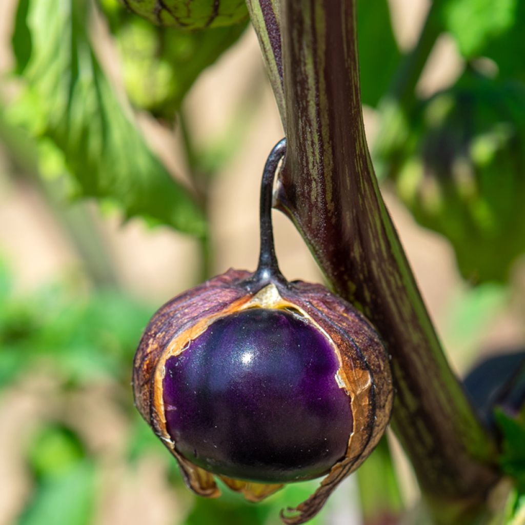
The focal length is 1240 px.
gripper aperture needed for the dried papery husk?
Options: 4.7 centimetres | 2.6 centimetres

4.7 centimetres

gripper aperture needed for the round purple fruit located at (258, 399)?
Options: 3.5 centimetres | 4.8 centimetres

3.5 centimetres

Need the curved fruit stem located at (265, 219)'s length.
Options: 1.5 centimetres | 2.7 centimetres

2.7 centimetres

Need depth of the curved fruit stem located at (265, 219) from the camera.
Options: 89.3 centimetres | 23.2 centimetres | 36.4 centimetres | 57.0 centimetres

23.2 centimetres

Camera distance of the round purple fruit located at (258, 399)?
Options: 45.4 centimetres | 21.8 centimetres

21.8 centimetres

